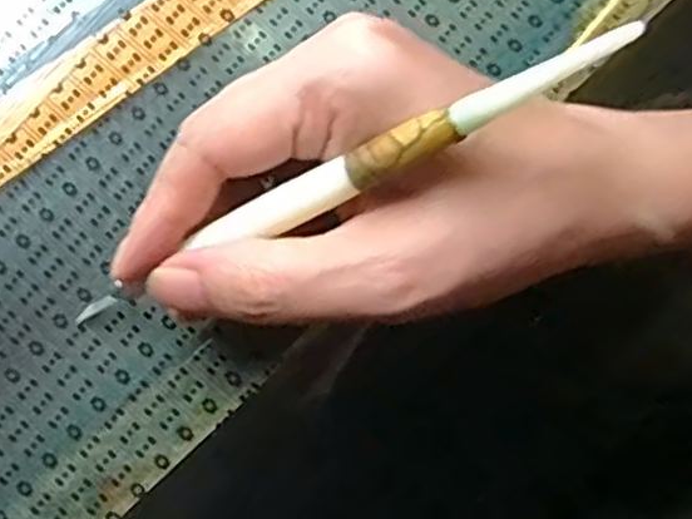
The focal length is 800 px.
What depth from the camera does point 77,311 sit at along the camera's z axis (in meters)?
0.221

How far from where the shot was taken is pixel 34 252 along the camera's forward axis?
0.720 feet

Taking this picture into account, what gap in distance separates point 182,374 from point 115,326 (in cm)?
2.3

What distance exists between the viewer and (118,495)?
0.709 feet

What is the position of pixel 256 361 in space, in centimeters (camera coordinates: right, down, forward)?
(-2.7, 2.9, 23.0)

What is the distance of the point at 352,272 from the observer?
184mm

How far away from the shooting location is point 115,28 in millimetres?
231

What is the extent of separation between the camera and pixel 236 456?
421mm

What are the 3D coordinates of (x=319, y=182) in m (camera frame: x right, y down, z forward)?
(-0.008, -0.018, 0.189)

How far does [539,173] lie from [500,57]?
0.250ft

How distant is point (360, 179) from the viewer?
0.183m

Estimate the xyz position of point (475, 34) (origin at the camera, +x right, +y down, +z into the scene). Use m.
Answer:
(0.037, -0.069, 0.259)

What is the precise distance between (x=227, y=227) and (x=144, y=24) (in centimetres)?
8.0

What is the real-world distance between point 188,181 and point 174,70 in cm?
6.1

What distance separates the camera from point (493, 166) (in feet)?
0.627

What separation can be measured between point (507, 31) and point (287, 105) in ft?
0.346

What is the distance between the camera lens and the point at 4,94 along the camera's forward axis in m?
0.221

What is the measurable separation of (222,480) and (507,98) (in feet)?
1.006
